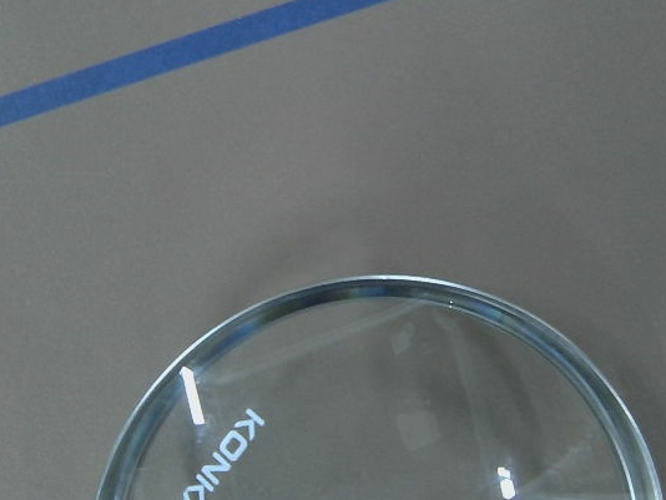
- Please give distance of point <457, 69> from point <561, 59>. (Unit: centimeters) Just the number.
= 3.8
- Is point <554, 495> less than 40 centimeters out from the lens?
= yes
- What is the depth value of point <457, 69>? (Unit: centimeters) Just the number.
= 20.7
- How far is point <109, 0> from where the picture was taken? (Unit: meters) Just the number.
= 0.209
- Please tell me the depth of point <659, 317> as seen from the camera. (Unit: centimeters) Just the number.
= 20.6
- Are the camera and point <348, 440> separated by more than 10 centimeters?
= yes
